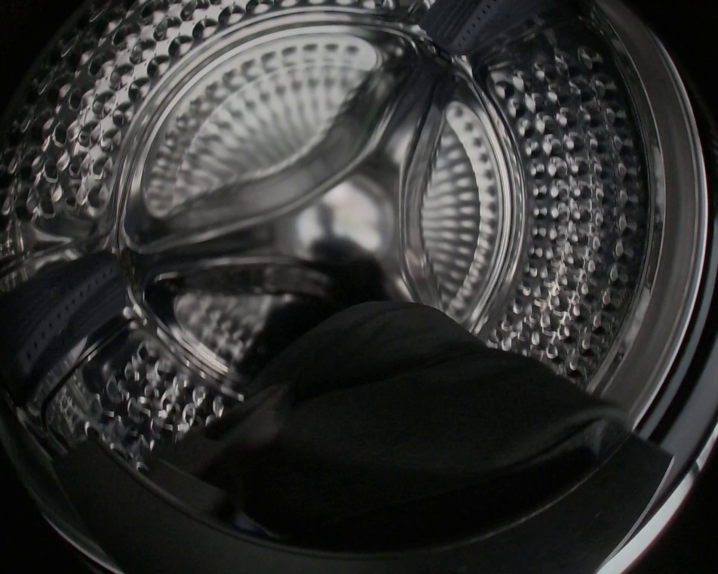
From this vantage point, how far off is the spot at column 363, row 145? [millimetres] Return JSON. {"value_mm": 134}
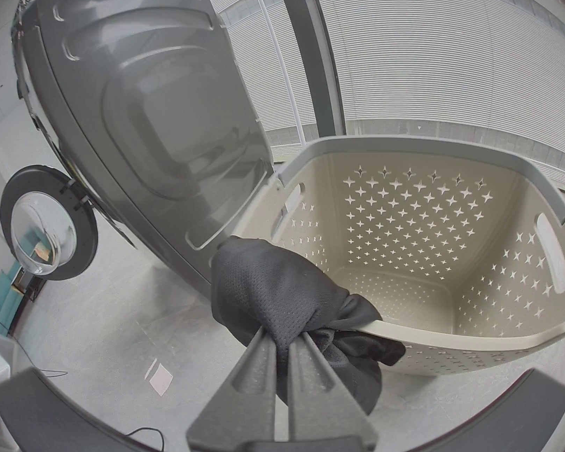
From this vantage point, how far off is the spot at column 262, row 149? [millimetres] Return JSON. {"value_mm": 456}
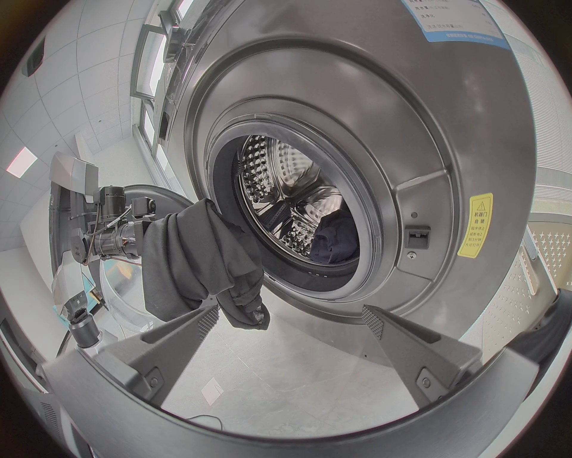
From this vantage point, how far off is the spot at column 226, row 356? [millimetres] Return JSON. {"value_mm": 500}
